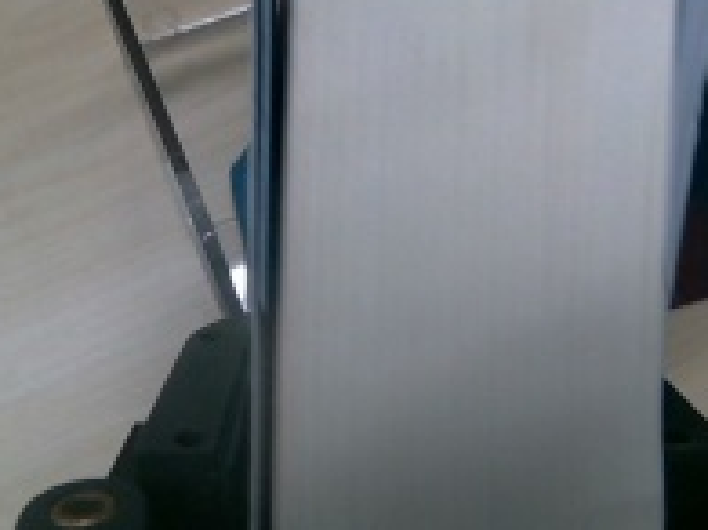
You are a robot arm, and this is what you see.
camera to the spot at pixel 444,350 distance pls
About 0.071 meters.
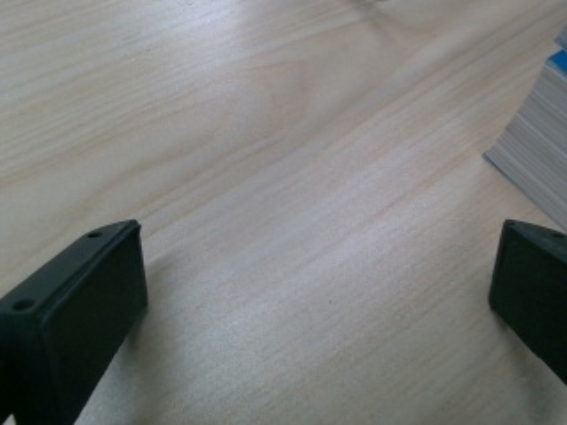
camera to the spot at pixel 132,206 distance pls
About 0.113 meters.
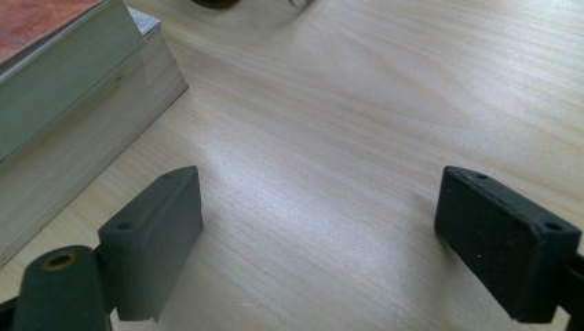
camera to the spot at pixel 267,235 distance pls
About 0.101 meters.
